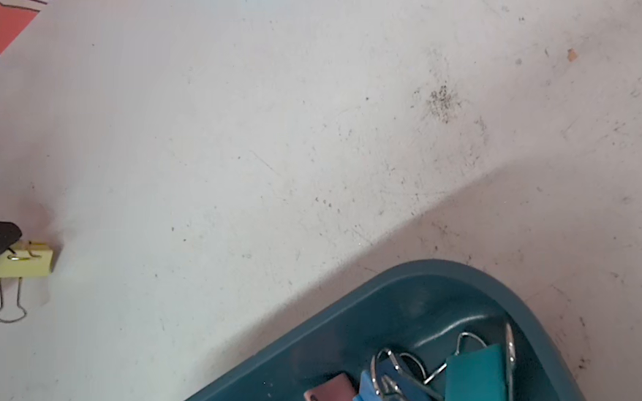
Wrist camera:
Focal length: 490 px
**Question:** How far into the scene is the spot at (250, 386), counting from the camera?
**Answer:** 24.8 cm

**Question:** How far does the spot at (250, 386) sit from the spot at (632, 266)?
**Answer:** 18.5 cm

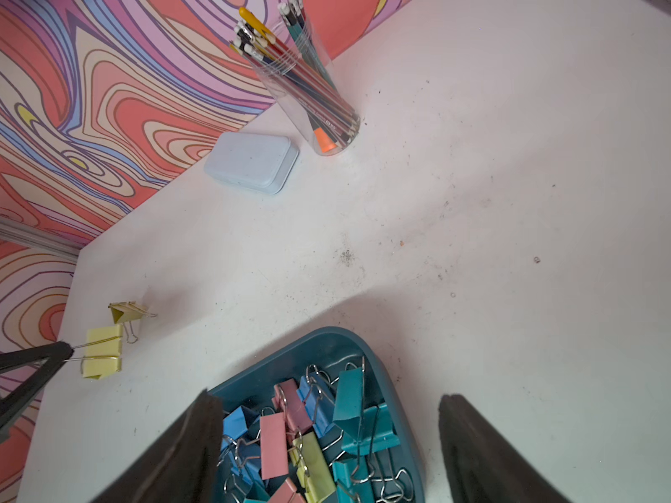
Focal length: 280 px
**Question:** How far into the scene is the spot at (305, 239), counting from the camera?
**Answer:** 40.3 cm

**Question:** How far does the spot at (305, 239) sit from the spot at (560, 390)?
**Answer:** 31.0 cm

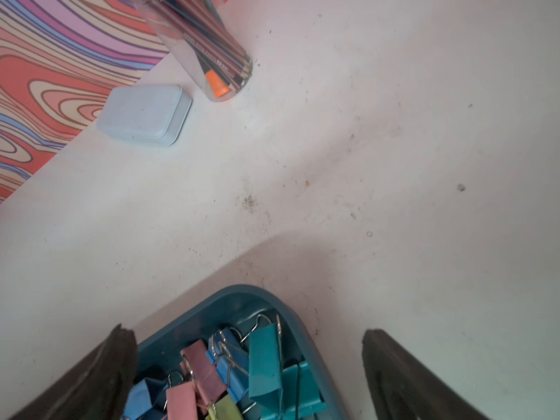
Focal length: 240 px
**Question:** How far into the scene is the spot at (348, 295), counting from the camera?
**Answer:** 21.7 cm

**Question:** How far does the spot at (386, 379) sit from the spot at (516, 302)?
**Answer:** 16.1 cm

